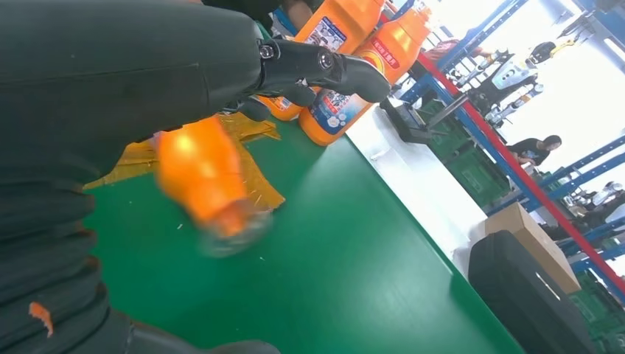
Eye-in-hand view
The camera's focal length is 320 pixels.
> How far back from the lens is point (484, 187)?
81.1 inches
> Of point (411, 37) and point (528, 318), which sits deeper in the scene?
point (528, 318)
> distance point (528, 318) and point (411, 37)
23.1 inches
